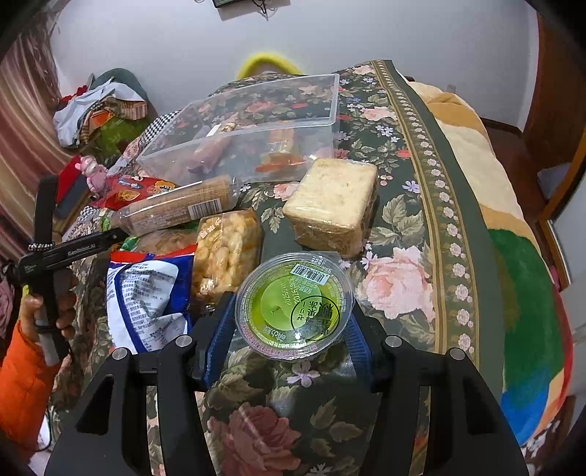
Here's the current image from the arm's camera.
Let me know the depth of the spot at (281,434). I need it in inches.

3.6 in

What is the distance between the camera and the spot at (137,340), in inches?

4.4 in

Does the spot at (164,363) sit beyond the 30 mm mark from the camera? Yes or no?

yes

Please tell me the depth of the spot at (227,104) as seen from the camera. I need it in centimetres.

31.0 cm

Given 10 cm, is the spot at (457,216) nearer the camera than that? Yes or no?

no

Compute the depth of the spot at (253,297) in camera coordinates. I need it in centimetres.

10.4 cm

